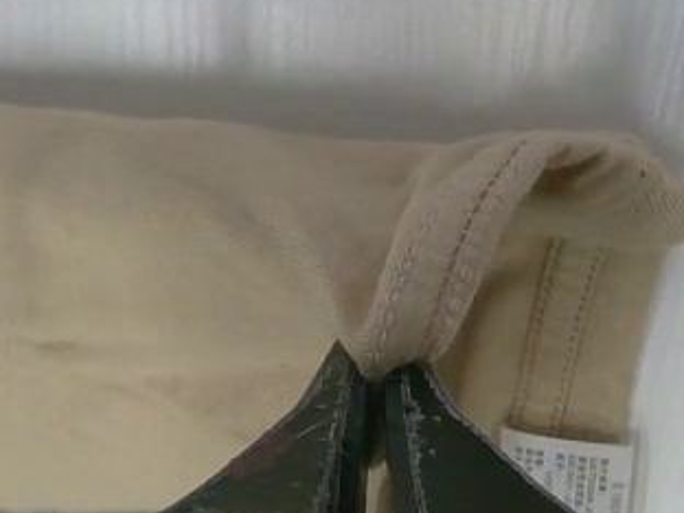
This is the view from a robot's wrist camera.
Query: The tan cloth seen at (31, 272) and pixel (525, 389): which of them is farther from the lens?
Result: the tan cloth seen at (31, 272)
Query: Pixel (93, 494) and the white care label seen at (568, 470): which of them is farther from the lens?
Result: pixel (93, 494)
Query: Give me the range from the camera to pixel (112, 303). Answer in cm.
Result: around 21.2 centimetres
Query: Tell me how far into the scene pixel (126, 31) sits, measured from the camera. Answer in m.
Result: around 0.205 metres
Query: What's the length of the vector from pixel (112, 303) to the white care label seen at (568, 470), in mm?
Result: around 114 millimetres
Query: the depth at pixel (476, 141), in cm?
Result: around 17.1 centimetres
